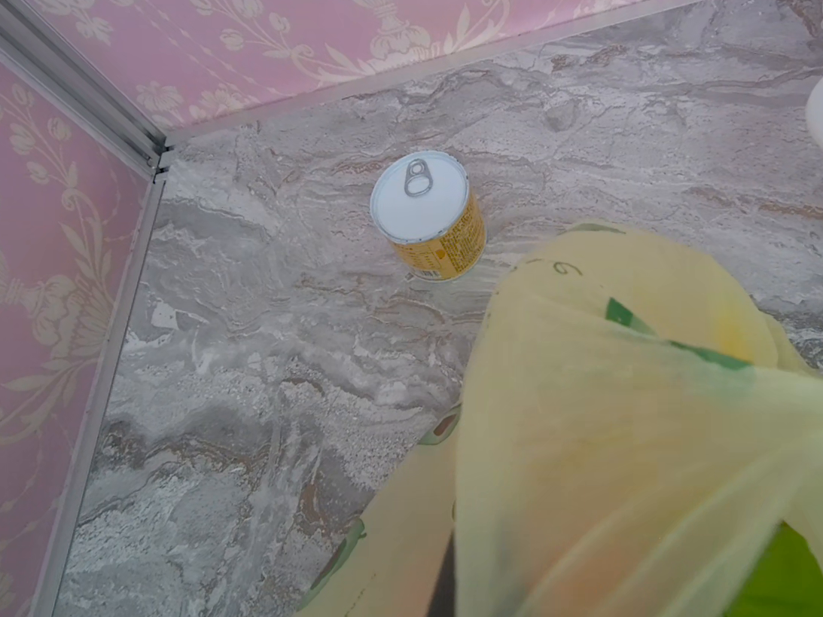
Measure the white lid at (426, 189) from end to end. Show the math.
Actual size ≈ 7.3 cm
Opposite edges: (384, 232), (456, 160)
Size in pixels = √((456 − 384)² + (232 − 160)²) = 102 px
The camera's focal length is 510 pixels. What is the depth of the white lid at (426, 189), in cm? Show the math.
Depth = focal length × actual size ÷ size in pixels = 510 × 7.3 ÷ 102 = 36.5 cm
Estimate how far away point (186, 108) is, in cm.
57.7
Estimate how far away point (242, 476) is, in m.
0.37
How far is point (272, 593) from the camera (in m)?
0.33
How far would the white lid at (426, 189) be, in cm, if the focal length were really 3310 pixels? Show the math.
Depth = focal length × actual size ÷ size in pixels = 3310 × 7.3 ÷ 102 = 236.9 cm
